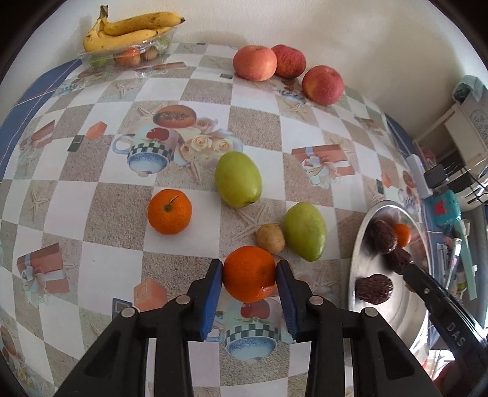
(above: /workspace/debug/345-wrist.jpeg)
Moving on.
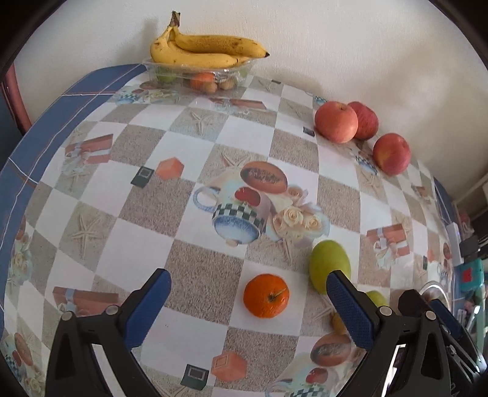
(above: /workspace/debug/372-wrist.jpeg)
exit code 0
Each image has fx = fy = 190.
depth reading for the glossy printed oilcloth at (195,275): 15.2 centimetres
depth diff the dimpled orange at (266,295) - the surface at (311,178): -8.7 centimetres
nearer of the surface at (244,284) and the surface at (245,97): The surface at (244,284)
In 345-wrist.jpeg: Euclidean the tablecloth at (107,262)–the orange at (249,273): 12.5 centimetres
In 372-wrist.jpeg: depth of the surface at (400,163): 23.8 centimetres
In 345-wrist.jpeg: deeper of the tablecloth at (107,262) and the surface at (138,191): The surface at (138,191)
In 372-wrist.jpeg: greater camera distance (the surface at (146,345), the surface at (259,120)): The surface at (259,120)
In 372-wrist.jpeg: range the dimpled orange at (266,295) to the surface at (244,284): 3.2 centimetres
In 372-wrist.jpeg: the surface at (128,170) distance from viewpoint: 17.8 centimetres
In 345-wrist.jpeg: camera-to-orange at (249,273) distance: 11.4 centimetres
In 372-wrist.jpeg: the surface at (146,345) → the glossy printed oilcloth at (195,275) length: 8.2 centimetres
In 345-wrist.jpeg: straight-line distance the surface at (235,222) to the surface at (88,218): 14.6 centimetres
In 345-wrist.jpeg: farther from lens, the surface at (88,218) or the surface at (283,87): The surface at (283,87)
